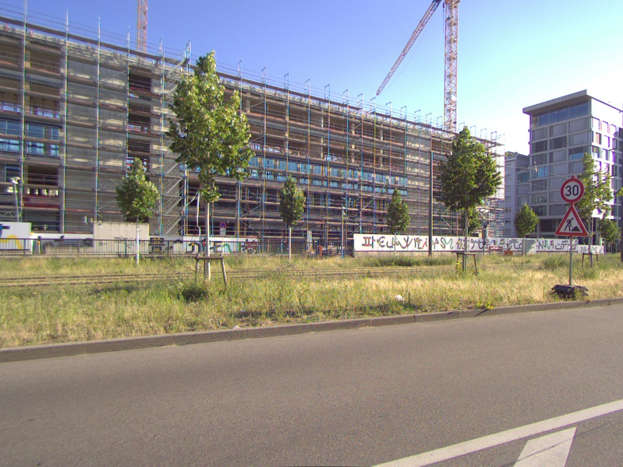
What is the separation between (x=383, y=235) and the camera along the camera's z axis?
4987 centimetres

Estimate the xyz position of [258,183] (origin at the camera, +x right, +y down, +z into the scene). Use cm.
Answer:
(-644, -586, 4754)

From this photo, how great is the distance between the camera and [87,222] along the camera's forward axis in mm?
34375

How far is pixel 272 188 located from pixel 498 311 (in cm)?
4524

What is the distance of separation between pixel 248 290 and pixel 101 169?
121 ft

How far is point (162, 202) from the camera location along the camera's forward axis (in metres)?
42.7

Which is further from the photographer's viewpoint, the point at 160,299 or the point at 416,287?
the point at 416,287

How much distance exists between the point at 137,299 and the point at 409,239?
47278 mm

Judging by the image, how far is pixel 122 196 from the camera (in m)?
22.2

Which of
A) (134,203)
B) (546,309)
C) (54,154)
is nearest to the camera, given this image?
(546,309)

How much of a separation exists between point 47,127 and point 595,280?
43.9 meters

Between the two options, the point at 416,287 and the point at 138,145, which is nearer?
the point at 416,287

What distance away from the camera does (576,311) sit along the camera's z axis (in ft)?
26.3

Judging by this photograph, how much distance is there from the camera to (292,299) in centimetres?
809

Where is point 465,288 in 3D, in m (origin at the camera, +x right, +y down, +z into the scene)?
(3.83, 1.31, 9.35)

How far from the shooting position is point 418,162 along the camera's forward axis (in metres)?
63.0

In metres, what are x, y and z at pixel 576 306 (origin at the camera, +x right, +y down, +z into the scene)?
(5.96, 1.58, 8.38)

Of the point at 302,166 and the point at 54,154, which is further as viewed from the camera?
the point at 302,166

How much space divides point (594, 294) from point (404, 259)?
17.9m

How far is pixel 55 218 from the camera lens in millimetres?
37562

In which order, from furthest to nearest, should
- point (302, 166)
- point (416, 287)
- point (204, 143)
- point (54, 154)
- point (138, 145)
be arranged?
point (302, 166), point (138, 145), point (54, 154), point (416, 287), point (204, 143)

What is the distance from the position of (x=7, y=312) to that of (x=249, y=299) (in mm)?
4104

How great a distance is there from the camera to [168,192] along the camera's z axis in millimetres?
43104
